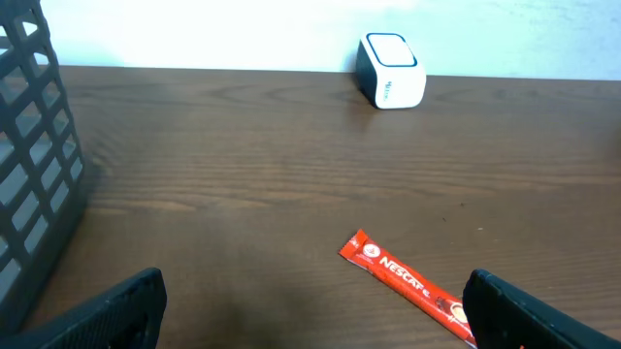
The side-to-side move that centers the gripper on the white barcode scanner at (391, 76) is 0.120 metres to the right.
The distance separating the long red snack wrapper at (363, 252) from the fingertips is 0.196 metres.
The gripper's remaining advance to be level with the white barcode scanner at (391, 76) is 0.428 metres.
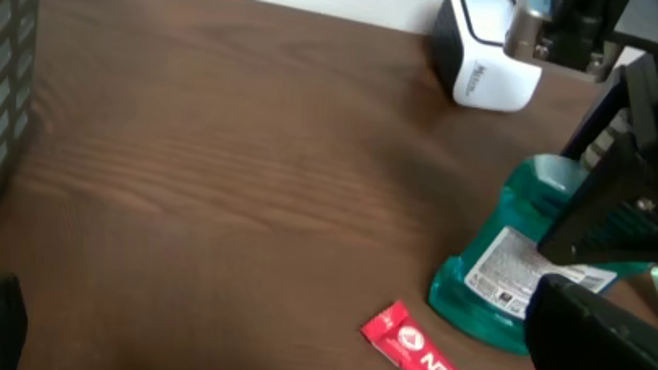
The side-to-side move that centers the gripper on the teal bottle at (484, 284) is 0.121 metres to the right.
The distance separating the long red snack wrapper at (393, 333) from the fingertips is 0.245 metres.
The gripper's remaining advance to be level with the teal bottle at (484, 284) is 0.157 metres.
